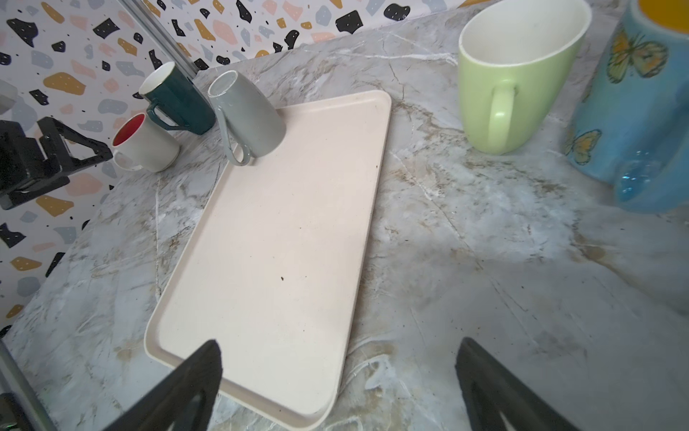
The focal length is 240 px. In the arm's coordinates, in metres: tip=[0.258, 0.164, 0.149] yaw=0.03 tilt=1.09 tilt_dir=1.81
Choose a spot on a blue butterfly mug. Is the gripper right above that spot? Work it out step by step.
Blue butterfly mug: at (623, 103)
Where the gripper would land: (399, 370)
Gap right in the image ≈ 0.175 m
Gap up in the image ≈ 0.133 m
Image right, in the arm's axes = (cos(yaw), sin(yaw)) = (cos(0.03), sin(0.03)) = (1.000, 0.030)
Image up, in the arm's axes = (-sin(yaw), cos(yaw)) = (-0.030, 1.000)
Move = gap right * image right + gap up * image up = 0.175 * (1.000, 0.030) + 0.133 * (-0.030, 1.000) = (0.171, 0.138) m
Target = tip + move = (0.258, 0.164) + (0.171, 0.138) = (0.429, 0.302) m
Length of the move = sqrt(0.171^2 + 0.138^2) = 0.220 m
Lined up (within 0.02 m)? 0.220 >= 0.02, so no
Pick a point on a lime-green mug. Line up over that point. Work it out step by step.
Lime-green mug: at (520, 42)
Where the gripper would land: (399, 370)
Gap right in the image ≈ 0.150 m
Gap up in the image ≈ 0.226 m
Image right, in the arm's axes = (cos(yaw), sin(yaw)) = (cos(0.03), sin(0.03)) = (1.000, 0.030)
Image up, in the arm's axes = (-sin(yaw), cos(yaw)) = (-0.030, 1.000)
Move = gap right * image right + gap up * image up = 0.150 * (1.000, 0.030) + 0.226 * (-0.030, 1.000) = (0.143, 0.231) m
Target = tip + move = (0.258, 0.164) + (0.143, 0.231) = (0.401, 0.395) m
Length of the move = sqrt(0.143^2 + 0.231^2) = 0.272 m
Lined up before moving (within 0.02 m)? 0.272 >= 0.02, so no
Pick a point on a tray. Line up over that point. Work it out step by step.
Tray: at (262, 288)
Where the gripper would land: (399, 370)
Gap right in the image ≈ -0.150 m
Gap up in the image ≈ 0.078 m
Image right, in the arm's axes = (cos(yaw), sin(yaw)) = (cos(0.03), sin(0.03)) = (1.000, 0.030)
Image up, in the arm's axes = (-sin(yaw), cos(yaw)) = (-0.030, 1.000)
Move = gap right * image right + gap up * image up = -0.150 * (1.000, 0.030) + 0.078 * (-0.030, 1.000) = (-0.152, 0.073) m
Target = tip + move = (0.258, 0.164) + (-0.152, 0.073) = (0.106, 0.237) m
Length of the move = sqrt((-0.152)^2 + 0.073^2) = 0.169 m
Lined up before moving (within 0.02 m)? 0.169 >= 0.02, so no
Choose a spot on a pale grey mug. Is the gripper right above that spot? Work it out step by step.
Pale grey mug: at (249, 120)
Where the gripper would land: (399, 370)
Gap right in the image ≈ -0.166 m
Gap up in the image ≈ 0.288 m
Image right, in the arm's axes = (cos(yaw), sin(yaw)) = (cos(0.03), sin(0.03)) = (1.000, 0.030)
Image up, in the arm's axes = (-sin(yaw), cos(yaw)) = (-0.030, 1.000)
Move = gap right * image right + gap up * image up = -0.166 * (1.000, 0.030) + 0.288 * (-0.030, 1.000) = (-0.175, 0.283) m
Target = tip + move = (0.258, 0.164) + (-0.175, 0.283) = (0.083, 0.447) m
Length of the move = sqrt((-0.175)^2 + 0.283^2) = 0.333 m
Lined up (within 0.02 m)? 0.333 >= 0.02, so no
